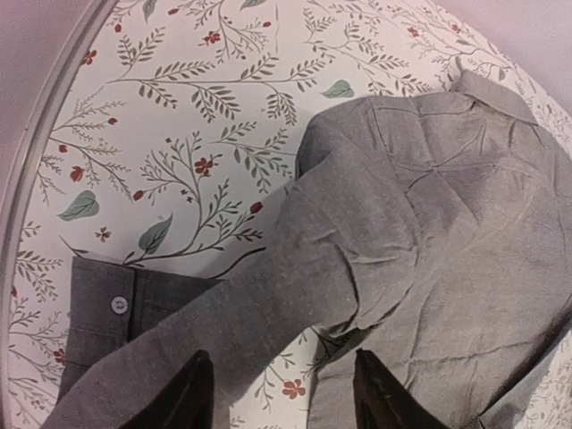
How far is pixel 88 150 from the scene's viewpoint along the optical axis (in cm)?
18.9

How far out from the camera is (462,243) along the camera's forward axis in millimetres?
259

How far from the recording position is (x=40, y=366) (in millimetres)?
160

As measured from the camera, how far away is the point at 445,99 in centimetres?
27.5

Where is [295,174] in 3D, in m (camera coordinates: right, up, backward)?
(0.009, 0.027, -0.228)

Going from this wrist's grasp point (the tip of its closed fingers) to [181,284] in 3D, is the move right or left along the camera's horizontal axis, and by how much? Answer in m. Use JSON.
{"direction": "left", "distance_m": 0.070}

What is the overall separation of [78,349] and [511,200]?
440mm

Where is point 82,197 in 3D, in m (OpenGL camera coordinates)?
(-0.143, 0.010, -0.186)

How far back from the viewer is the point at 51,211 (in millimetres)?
178

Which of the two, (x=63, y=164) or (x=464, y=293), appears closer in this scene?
(x=63, y=164)

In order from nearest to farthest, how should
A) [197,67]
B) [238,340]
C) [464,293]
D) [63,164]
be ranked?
[238,340]
[63,164]
[197,67]
[464,293]

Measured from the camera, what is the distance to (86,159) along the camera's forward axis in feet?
0.619

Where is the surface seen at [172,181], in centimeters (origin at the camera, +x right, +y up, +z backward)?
(-7.7, 2.0, -20.4)

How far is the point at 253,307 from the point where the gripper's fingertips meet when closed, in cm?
8.0

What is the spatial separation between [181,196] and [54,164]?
0.105 meters

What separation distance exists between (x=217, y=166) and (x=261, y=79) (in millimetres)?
81

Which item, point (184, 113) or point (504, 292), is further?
point (504, 292)

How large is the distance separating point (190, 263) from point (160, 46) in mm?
175

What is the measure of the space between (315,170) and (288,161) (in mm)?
30

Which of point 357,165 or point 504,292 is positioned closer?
point 357,165

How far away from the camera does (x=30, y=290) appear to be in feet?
0.548

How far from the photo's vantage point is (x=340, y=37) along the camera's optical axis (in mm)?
254

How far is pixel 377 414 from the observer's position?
71mm

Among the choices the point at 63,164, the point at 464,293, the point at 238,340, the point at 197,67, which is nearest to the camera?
the point at 238,340

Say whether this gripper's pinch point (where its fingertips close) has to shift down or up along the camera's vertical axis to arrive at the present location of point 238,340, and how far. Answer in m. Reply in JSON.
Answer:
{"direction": "down", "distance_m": 0.023}

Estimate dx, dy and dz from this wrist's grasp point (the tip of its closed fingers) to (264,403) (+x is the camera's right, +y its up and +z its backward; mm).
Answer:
(-14, -97, -109)

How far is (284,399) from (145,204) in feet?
0.590
